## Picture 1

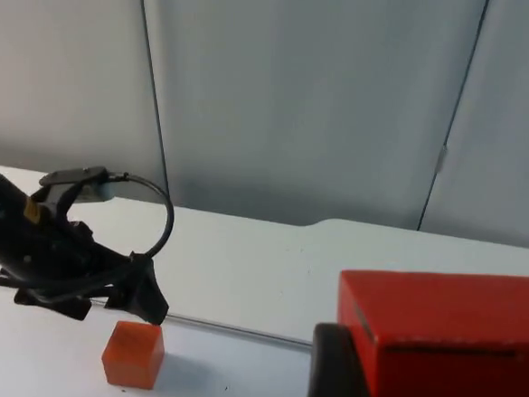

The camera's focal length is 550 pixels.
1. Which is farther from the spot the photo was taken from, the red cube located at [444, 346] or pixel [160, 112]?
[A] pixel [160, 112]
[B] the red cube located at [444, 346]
A
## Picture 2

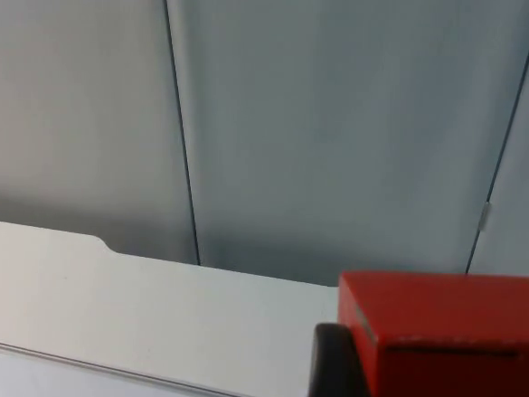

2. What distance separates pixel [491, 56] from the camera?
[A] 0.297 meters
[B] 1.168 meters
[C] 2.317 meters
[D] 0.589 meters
D
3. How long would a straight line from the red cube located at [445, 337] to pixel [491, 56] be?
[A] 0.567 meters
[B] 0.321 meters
A
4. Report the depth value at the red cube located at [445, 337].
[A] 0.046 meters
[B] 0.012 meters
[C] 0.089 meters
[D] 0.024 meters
C
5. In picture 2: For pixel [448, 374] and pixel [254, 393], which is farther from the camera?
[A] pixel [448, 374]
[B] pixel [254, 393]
B
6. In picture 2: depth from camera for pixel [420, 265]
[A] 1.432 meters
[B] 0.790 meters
B
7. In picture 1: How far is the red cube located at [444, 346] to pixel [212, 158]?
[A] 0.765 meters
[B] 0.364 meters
A
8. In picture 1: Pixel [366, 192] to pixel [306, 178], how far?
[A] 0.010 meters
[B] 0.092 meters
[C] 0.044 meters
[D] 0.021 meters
B
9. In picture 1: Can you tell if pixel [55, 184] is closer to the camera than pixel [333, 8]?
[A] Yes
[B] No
A
